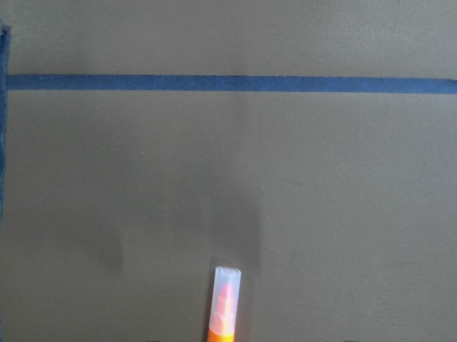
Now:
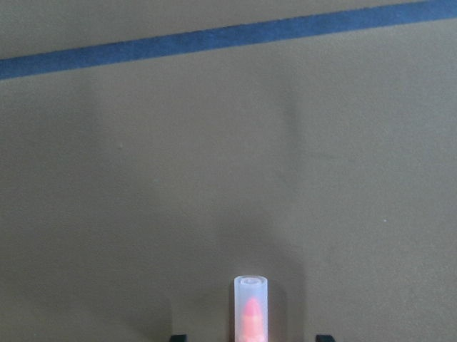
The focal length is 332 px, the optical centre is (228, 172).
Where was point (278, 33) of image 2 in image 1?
[273, 86]
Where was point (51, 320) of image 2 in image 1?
[66, 284]
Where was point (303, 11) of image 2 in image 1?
[293, 73]
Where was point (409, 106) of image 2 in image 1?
[363, 153]
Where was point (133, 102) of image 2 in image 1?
[156, 122]
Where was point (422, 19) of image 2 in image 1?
[380, 91]
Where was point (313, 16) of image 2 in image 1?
[301, 77]
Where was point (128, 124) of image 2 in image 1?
[150, 138]
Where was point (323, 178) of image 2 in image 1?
[293, 199]
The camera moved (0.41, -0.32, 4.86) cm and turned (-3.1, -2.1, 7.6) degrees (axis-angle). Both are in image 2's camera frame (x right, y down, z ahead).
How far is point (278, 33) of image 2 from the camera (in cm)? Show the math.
In image 1: (273, 86)
Lens distortion: small
Without the rotation = (273, 86) rotated by (3.1, 2.1, -7.6) degrees = (273, 60)
Shift in y = 60 - 33 = 27 px
Pixels from centre = 60 - 172 = -112 px
Depth = (focal length * move down - pixels from centre * move ahead) / shift = (332 * (-0.32) - (-112) * 4.86) / 27 = (-106.24 - (-544.32)) / 27 = 438.08 / 27 = 16.2 cm
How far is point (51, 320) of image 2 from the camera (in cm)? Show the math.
In image 1: (66, 284)
Lens distortion: small
Without the rotation = (66, 284) rotated by (3.1, 2.1, -7.6) degrees = (98, 282)
Shift in x = 98 - 51 = 47 px
Pixels from centre = 98 - 228 = -130 px
Depth = (focal length * move right - pixels from centre * move ahead) / shift = (332 * 0.41 - (-130) * 4.86) / 47 = (136.12 - (-631.8)) / 47 = 767.92 / 47 = 16.3 cm
